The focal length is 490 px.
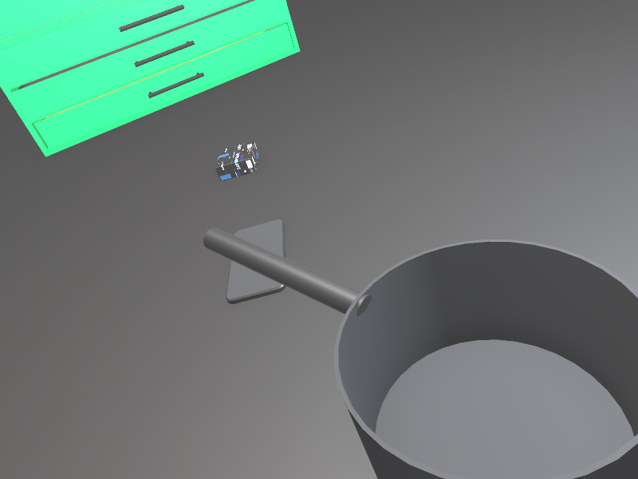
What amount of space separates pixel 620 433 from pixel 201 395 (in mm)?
364

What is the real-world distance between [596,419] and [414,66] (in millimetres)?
928

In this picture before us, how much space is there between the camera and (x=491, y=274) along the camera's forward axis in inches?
16.01

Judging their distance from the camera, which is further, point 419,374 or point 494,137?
point 494,137

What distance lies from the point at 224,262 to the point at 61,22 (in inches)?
37.50

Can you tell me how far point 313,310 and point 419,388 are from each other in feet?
0.537

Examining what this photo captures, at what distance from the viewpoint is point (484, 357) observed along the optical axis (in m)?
0.436

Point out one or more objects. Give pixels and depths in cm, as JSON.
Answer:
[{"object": "pot", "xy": [481, 360], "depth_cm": 43.5}, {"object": "box", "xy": [237, 160], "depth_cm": 88.4}]

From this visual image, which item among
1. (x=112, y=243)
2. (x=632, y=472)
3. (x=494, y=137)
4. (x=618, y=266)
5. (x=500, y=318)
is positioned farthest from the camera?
(x=112, y=243)

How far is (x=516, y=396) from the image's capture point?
1.306 feet

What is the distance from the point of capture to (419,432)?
0.395m

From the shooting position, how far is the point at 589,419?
1.204 feet

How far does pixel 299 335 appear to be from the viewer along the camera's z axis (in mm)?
526

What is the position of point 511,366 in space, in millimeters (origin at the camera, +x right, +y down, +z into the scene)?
(165, 109, 421)

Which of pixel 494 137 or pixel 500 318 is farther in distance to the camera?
pixel 494 137

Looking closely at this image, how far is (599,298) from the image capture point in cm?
34.9

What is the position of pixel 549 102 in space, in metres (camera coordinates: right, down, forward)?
(0.378, -0.224, 0.804)

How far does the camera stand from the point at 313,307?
1.824 ft
